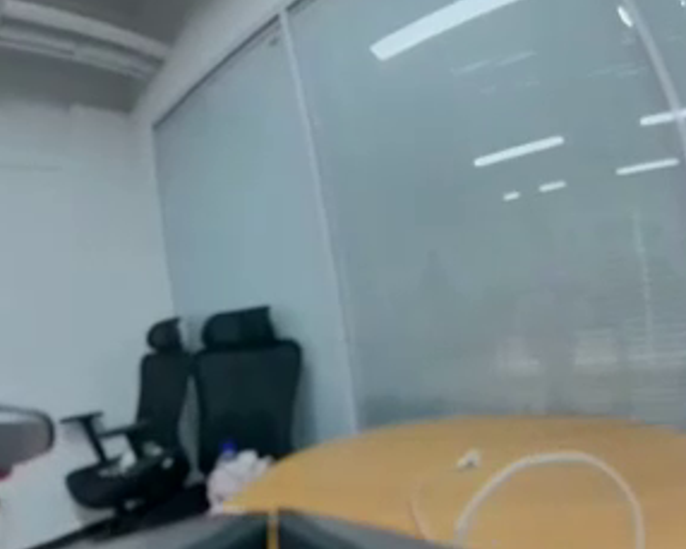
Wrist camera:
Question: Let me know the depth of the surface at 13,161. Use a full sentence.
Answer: The estimated depth of the surface at 13,161 from the camera is 1.46m.

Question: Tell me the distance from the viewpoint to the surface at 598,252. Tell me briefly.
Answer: The surface at 598,252 appears at a camera distance of 0.86m.

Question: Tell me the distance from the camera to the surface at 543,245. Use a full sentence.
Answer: The distance from the camera to the surface at 543,245 is 0.94m.

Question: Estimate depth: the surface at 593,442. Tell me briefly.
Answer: The surface at 593,442 lies at roughly 0.69m from the camera.

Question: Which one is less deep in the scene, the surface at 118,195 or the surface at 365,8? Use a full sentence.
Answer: Of the surface at 118,195 and the surface at 365,8, the lower depth value goes to the surface at 365,8.

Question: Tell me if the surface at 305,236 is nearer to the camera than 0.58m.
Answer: no

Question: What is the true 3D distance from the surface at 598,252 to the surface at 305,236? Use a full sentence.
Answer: The surface at 598,252 and the surface at 305,236 sit about 0.94m from each other.

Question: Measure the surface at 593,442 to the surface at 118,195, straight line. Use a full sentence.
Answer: The actual distance between the surface at 593,442 and the surface at 118,195 is close to 2.41m.

